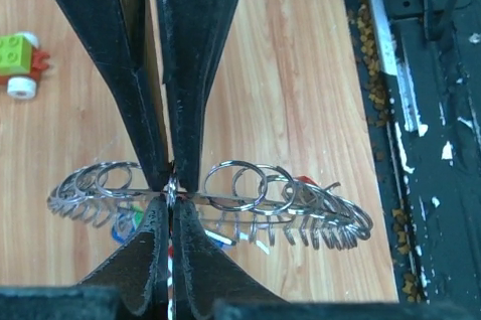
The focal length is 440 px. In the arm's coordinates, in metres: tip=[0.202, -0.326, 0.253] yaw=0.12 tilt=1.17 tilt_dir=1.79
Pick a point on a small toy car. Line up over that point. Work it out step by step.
Small toy car: at (9, 65)
Where the gripper would land: (233, 248)
Offset right in the image ≈ -0.200 m
Offset up in the image ≈ 0.164 m
Image right, in the arm's axes = (cos(yaw), sin(yaw)) = (cos(0.12), sin(0.12)) = (0.993, 0.120)
Image up, in the arm's axes = (-sin(yaw), cos(yaw)) = (-0.120, 0.993)
Move = offset right × image right + offset up × image up = -0.200 × (0.993, 0.120) + 0.164 × (-0.120, 0.993) = (-0.218, 0.139) m
New position = tip + move = (0.202, -0.326) + (-0.218, 0.139) = (-0.016, -0.187) m
Distance to move = √((-0.218)² + 0.139²) = 0.259 m
Lined up before moving (within 0.02 m)? 0.259 ≥ 0.02, so no
